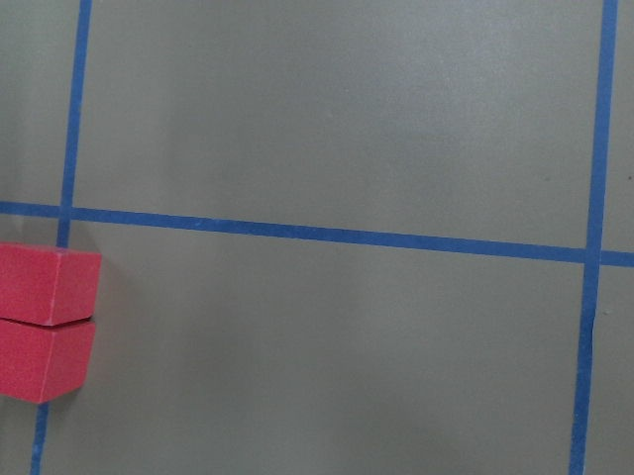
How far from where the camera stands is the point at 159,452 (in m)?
0.347

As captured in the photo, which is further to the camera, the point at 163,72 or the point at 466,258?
the point at 163,72

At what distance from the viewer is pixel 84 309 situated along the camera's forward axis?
34.4 cm

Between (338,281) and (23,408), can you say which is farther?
(23,408)

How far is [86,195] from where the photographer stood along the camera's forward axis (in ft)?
1.184

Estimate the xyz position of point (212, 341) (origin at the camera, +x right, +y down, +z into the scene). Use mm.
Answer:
(-79, 80, 346)

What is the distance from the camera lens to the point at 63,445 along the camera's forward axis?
1.166 feet

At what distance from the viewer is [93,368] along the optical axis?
1.164 feet

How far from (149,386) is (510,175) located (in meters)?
0.312

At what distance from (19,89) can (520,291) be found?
0.420 m

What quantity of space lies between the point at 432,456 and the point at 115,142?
33.6 centimetres

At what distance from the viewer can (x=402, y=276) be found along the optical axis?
1.092ft

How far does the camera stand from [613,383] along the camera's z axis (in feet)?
1.032

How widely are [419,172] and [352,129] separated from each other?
0.059 meters

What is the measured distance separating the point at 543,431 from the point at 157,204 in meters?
0.327

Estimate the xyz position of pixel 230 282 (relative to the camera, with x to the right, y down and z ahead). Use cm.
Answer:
(-6.6, 3.5, 34.6)

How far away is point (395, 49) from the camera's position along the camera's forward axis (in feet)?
1.113

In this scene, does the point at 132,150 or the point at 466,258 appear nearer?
the point at 466,258

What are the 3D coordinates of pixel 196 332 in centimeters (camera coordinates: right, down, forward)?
(-9.2, 7.3, 34.8)

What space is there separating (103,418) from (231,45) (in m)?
0.305

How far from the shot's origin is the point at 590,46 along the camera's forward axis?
0.324 metres
